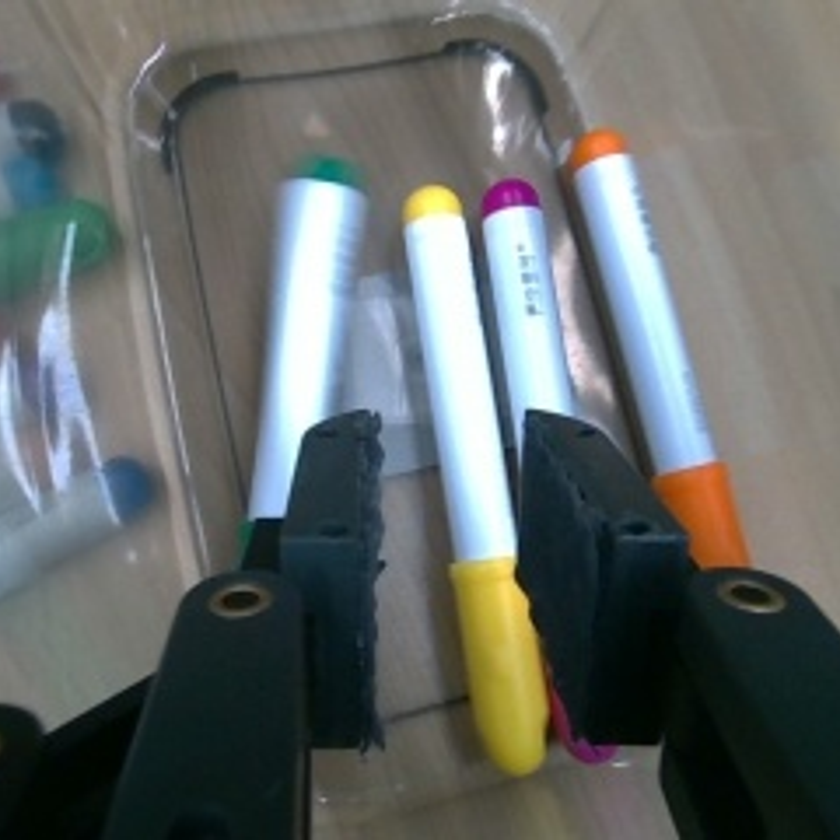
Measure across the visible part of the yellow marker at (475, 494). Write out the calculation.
Real size ~ 13.7 cm
Opposite edges: (426, 187), (521, 774)
Size in pixels = sqrt((521 - 426)**2 + (774 - 187)**2) = 595 px
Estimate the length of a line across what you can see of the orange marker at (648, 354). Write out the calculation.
Real size ~ 1.4 cm
Opposite edges: (623, 362), (680, 345)
Size in pixels = sqrt((680 - 623)**2 + (362 - 345)**2) = 59 px
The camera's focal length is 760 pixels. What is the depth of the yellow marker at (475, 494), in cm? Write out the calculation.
Distance from the camera = focal length * real size / size in pixels = 760 * 13.7 / 595 = 17.5 cm
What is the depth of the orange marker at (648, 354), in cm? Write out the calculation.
Distance from the camera = focal length * real size / size in pixels = 760 * 1.4 / 59 = 18.0 cm
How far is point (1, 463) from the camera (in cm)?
16.7
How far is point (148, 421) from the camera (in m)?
0.18
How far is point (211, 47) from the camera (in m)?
0.20
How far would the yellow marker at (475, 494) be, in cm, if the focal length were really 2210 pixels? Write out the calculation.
Distance from the camera = focal length * real size / size in pixels = 2210 * 13.7 / 595 = 50.9 cm
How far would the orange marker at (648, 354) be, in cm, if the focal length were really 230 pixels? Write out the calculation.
Distance from the camera = focal length * real size / size in pixels = 230 * 1.4 / 59 = 5.5 cm
